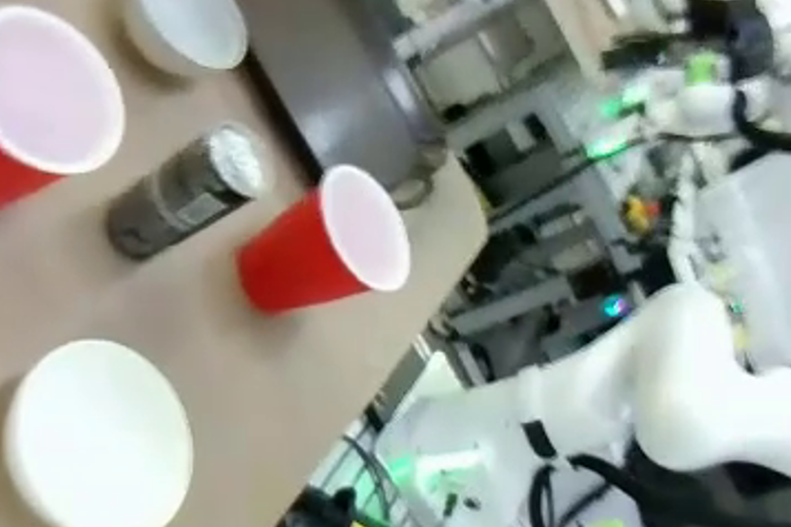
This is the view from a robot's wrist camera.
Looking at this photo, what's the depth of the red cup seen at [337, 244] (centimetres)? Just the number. 54.5
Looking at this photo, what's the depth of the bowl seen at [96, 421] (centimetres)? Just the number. 41.9
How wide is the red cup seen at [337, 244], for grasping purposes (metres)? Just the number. 0.079
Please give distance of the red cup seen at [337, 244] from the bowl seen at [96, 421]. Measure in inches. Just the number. 8.2
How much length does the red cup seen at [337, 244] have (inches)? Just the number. 5.1
